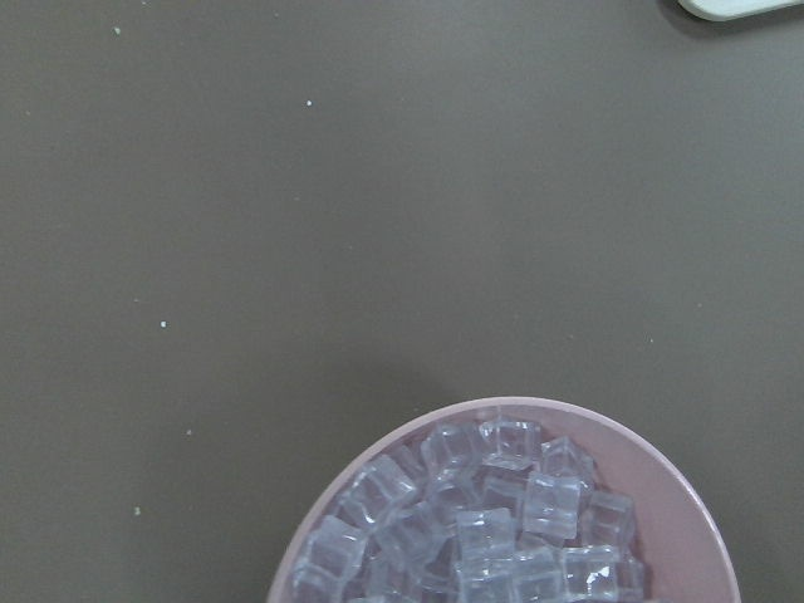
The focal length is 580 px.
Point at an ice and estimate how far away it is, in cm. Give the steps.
Position in the image: (550, 496)
Endpoints: (547, 534), (556, 477)
Span in pixels = √((556 - 547)² + (534 - 477)²) = 58 px
Actual span ≈ 2.7 cm
Depth = focal length · actual span / span in pixels = 580 · 2.7 / 58 = 27.0 cm
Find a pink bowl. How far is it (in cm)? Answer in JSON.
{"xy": [682, 549], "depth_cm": 28.1}
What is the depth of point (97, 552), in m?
0.296
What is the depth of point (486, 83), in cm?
36.8
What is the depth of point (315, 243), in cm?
33.7
